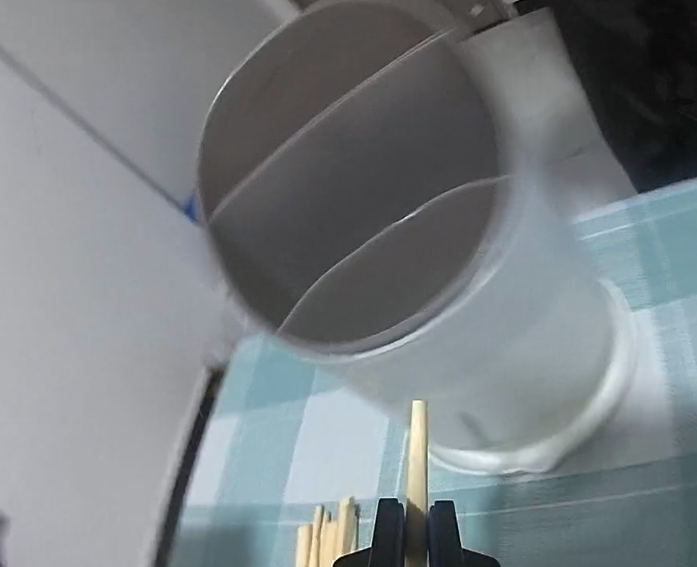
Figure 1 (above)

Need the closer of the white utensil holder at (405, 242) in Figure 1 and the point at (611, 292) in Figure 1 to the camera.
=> the white utensil holder at (405, 242) in Figure 1
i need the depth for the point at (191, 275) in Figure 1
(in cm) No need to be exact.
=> 135 centimetres
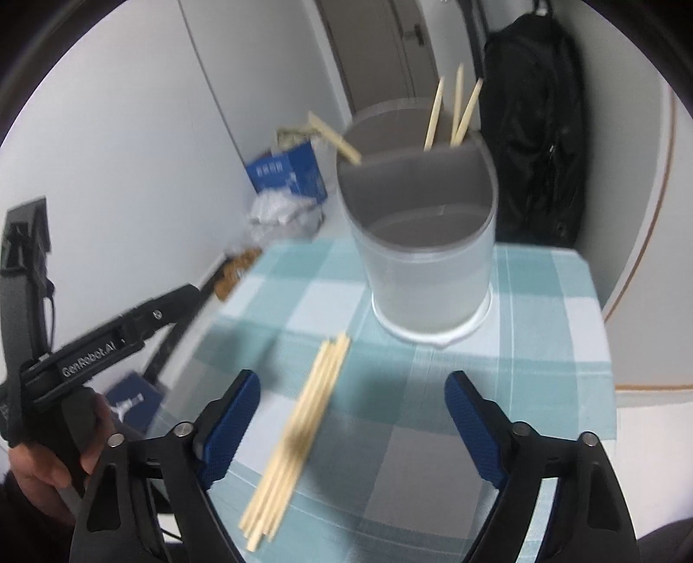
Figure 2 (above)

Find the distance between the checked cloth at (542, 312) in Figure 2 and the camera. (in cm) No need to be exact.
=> 21 centimetres
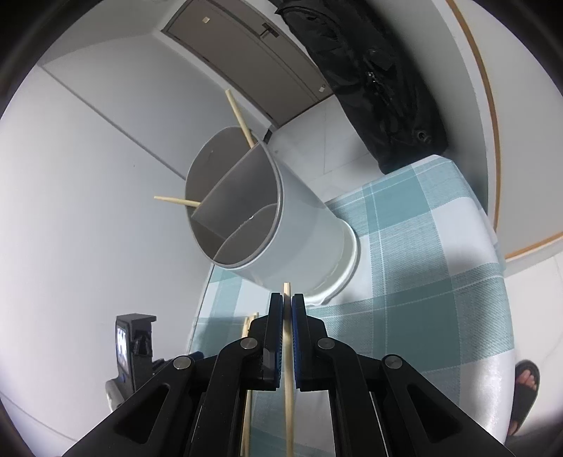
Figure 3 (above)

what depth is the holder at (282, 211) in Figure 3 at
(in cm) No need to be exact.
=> 15 centimetres
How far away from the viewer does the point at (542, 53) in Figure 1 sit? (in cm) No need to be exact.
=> 150 centimetres
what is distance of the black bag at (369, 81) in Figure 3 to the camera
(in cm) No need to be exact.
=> 22 centimetres
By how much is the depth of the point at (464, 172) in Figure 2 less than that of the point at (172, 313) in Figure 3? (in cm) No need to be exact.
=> 84 centimetres
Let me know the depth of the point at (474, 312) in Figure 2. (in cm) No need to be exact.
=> 20 centimetres
